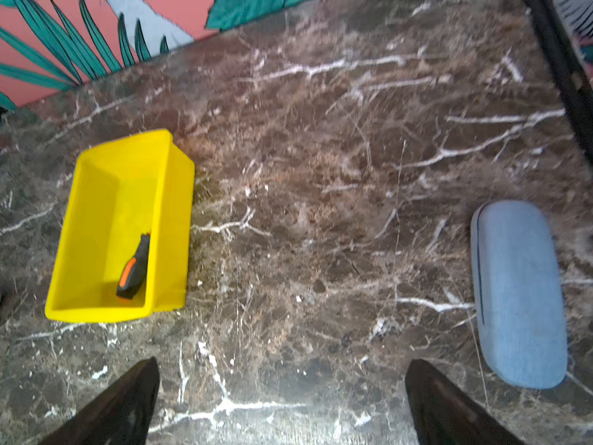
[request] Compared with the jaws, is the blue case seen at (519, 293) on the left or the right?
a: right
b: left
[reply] a
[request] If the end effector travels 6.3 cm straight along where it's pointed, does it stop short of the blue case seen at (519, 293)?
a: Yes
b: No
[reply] a
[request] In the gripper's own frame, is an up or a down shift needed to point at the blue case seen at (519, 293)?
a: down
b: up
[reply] a
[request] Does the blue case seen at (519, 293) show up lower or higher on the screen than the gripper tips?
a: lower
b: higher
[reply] b
